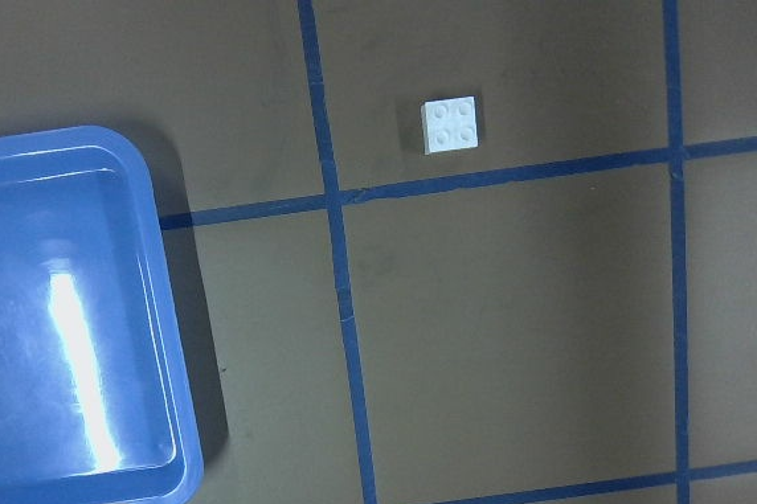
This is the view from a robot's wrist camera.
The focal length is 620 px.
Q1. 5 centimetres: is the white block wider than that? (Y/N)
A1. N.

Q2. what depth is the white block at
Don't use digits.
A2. Thirty-nine centimetres.

